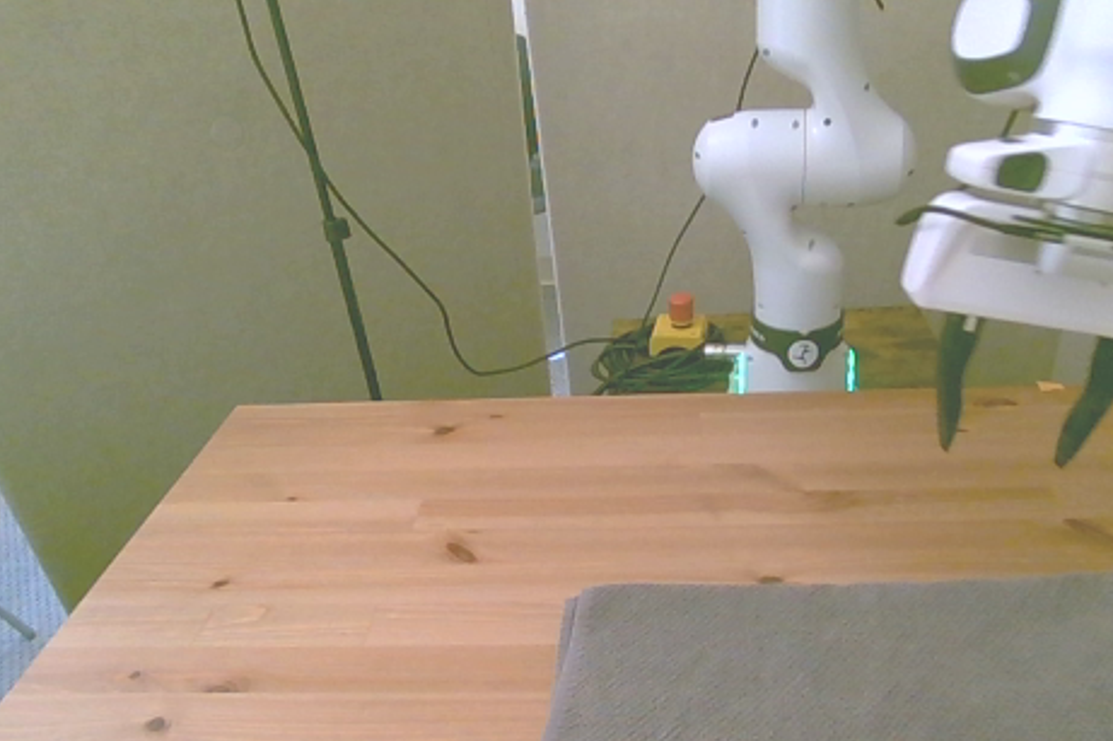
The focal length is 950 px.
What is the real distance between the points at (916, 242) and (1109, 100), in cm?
13.6
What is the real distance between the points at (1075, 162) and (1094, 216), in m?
0.038
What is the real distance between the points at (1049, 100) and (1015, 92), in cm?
3.6
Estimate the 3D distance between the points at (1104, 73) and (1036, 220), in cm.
8.9
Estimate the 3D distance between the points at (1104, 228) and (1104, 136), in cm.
5.7
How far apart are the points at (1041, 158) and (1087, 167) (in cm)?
2.7
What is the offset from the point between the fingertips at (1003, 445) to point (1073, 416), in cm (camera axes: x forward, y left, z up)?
-1.2, -4.5, 2.0
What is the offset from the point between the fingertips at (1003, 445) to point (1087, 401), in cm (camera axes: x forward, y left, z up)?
-2.4, -4.9, 2.9
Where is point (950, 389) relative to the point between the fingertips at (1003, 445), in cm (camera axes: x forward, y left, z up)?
-2.7, 4.6, 3.7
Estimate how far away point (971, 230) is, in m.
0.602
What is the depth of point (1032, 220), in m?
0.594
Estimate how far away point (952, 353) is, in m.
0.647
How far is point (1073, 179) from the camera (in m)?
0.571
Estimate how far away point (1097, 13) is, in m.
0.554
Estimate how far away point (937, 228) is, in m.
0.600
